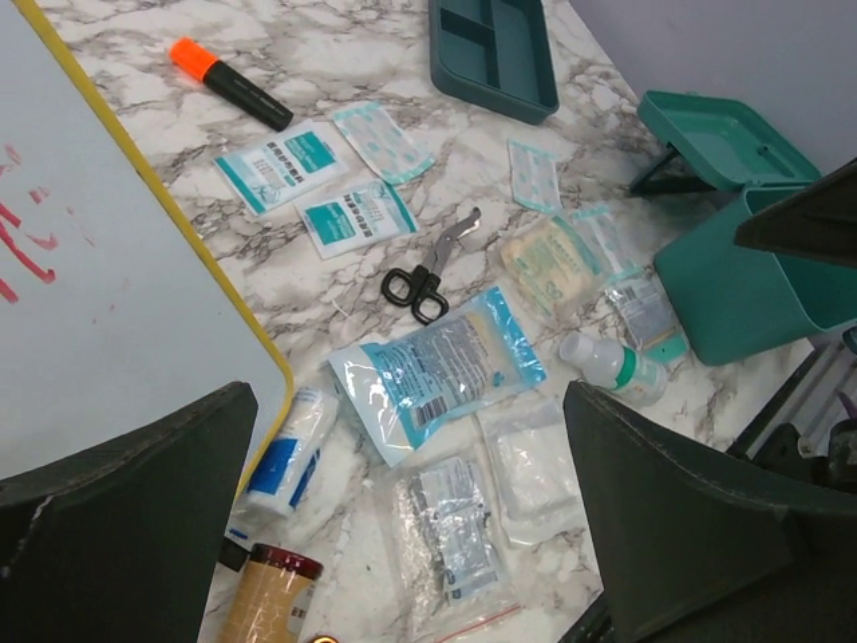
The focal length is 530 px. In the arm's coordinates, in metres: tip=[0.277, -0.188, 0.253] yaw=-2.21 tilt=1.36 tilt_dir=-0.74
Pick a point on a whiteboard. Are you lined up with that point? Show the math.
Whiteboard: at (126, 324)
Spot straight below the gripper: (282, 500)
Offset right in the picture: about -0.091 m
Offset up in the picture: about 0.052 m
Picture right, in the arm's axes = (cos(yaw), sin(yaw)) = (cos(-2.21), sin(-2.21)) = (-0.597, -0.803)
Picture up, in the arm's axes = (-sin(yaw), cos(yaw)) = (0.803, -0.597)
Move = offset right * picture right + offset up * picture up = -0.091 * (-0.597, -0.803) + 0.052 * (0.803, -0.597) = (0.096, 0.042) m
Goal = tip + move = (0.277, -0.188) + (0.096, 0.042) = (0.373, -0.146) m
Distance to move = sqrt(0.096^2 + 0.042^2) = 0.105 m
Lined up (within 0.02 m)? 0.105 >= 0.02, so no
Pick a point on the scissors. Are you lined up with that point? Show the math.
Scissors: at (421, 281)
Spot straight below the gripper: (282, 500)
Offset right in the picture: about 0.097 m
Offset up in the picture: about 0.189 m
Picture right, in the arm's axes = (cos(yaw), sin(yaw)) = (cos(-2.21), sin(-2.21)) = (-0.597, -0.803)
Picture up, in the arm's axes = (-sin(yaw), cos(yaw)) = (0.803, -0.597)
Move = offset right * picture right + offset up * picture up = 0.097 * (-0.597, -0.803) + 0.189 * (0.803, -0.597) = (0.094, -0.191) m
Goal = tip + move = (0.277, -0.188) + (0.094, -0.191) = (0.371, -0.379) m
Distance to move = sqrt(0.094^2 + (-0.191)^2) = 0.213 m
Lined up (within 0.02 m)? 0.213 >= 0.02, so no
